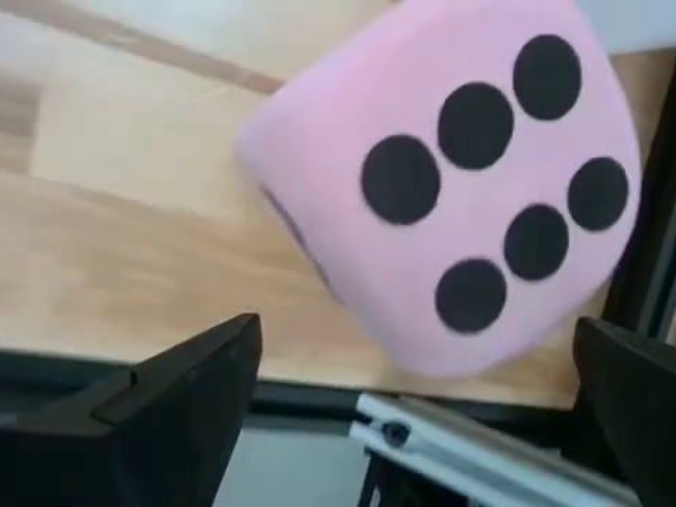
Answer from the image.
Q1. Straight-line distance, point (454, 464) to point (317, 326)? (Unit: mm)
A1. Roughly 70mm

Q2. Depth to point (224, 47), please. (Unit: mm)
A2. Roughly 147mm

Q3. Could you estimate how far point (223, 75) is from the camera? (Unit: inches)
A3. Roughly 6in

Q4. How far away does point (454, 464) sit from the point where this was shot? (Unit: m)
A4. Roughly 0.16m

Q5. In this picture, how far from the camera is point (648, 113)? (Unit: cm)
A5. Roughly 19cm

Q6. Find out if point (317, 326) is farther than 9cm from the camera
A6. Yes

